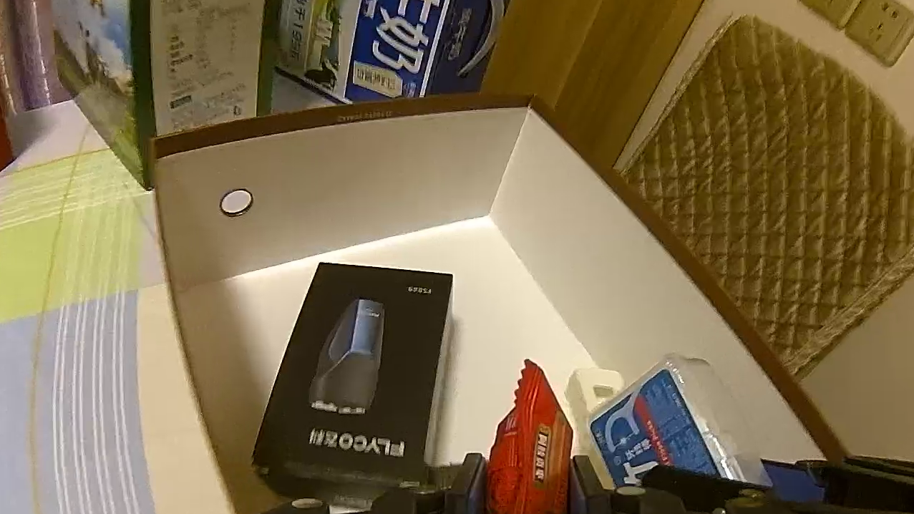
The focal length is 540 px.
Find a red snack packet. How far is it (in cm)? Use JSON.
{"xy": [530, 477], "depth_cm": 13.2}
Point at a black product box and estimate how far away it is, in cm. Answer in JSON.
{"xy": [358, 377], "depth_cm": 23.9}
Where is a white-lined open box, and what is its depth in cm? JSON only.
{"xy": [373, 170], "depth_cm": 30.4}
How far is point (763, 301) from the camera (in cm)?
66.7
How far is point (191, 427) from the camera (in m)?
0.243
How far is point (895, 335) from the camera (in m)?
0.597
